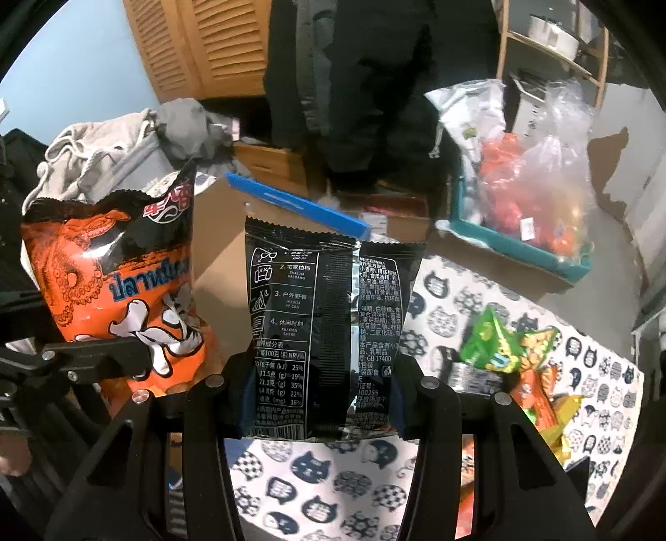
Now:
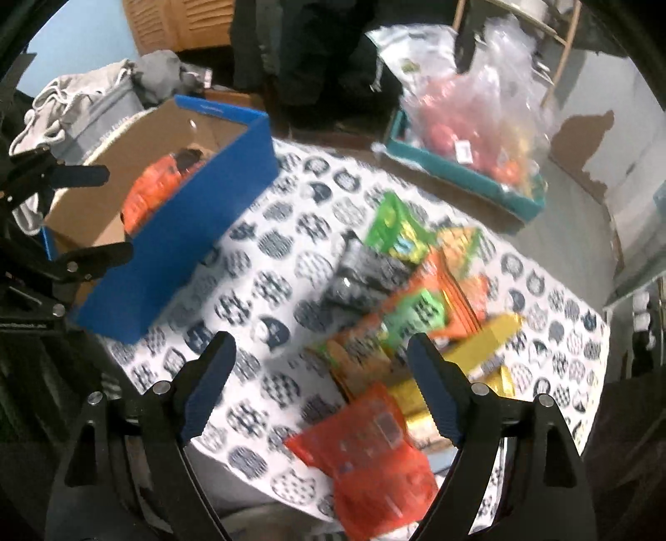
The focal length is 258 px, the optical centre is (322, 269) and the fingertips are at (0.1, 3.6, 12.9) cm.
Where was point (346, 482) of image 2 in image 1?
out of view
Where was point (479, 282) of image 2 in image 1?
[550, 373]
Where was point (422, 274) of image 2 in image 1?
[522, 394]
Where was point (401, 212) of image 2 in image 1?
[497, 327]
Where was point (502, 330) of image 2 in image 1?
[567, 413]
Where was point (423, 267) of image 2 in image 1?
[522, 387]
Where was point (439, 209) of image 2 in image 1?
[518, 305]
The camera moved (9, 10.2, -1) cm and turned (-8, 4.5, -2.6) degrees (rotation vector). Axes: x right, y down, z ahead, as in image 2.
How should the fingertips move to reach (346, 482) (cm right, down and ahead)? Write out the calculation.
Same point in image 1: out of view, so can't triangulate
Depth ≈ 14.8 cm
Right of the camera ≈ 1.9 cm
Down from the camera ≈ 16.5 cm
Offset = (right, down, depth) − fingertips = (1.9, 16.5, 14.8) − (0.1, 3.6, 12.9) = (1.8, 12.9, 1.9) cm
If I closed now, would that point be between the fingertips? no
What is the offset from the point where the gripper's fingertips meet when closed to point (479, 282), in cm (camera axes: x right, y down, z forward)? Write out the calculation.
Same point in image 1: (550, 373)
Lens distortion: too large to triangulate
Depth ≈ 26.2 cm
Right of the camera ≈ 18.5 cm
Down from the camera ≈ 1.6 cm
Offset = (right, down, depth) − fingertips = (18.5, 1.6, 26.2) − (0.1, 3.6, 12.9) = (18.4, -2.0, 13.3) cm
If I closed now, would that point be between the fingertips? no
